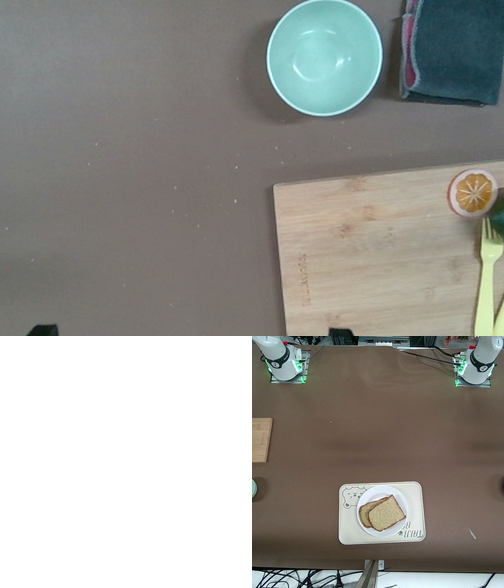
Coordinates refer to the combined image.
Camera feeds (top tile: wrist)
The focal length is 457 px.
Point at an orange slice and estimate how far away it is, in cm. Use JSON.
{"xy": [471, 193], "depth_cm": 53.0}
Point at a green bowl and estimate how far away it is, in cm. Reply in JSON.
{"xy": [324, 56], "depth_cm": 50.8}
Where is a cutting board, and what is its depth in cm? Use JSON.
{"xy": [378, 254], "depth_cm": 54.8}
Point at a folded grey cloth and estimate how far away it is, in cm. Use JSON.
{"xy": [461, 36], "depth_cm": 49.8}
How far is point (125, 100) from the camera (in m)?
0.533
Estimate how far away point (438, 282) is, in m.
0.555
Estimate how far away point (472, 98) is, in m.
0.503
